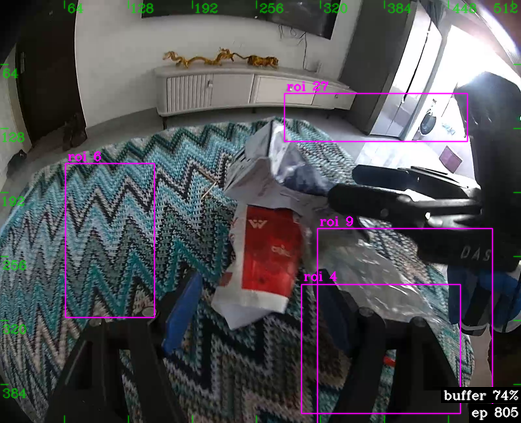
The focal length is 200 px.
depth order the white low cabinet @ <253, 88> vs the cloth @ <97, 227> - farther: white low cabinet
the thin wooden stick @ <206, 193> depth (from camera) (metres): 0.21
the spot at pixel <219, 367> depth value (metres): 0.11
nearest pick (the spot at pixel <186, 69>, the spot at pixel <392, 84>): spot at pixel <186, 69>
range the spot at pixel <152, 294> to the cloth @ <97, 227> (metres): 0.10
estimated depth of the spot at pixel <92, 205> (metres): 0.17
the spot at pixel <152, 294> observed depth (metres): 0.14
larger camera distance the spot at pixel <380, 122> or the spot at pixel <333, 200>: spot at pixel <380, 122>
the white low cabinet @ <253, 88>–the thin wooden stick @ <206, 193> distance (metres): 1.34
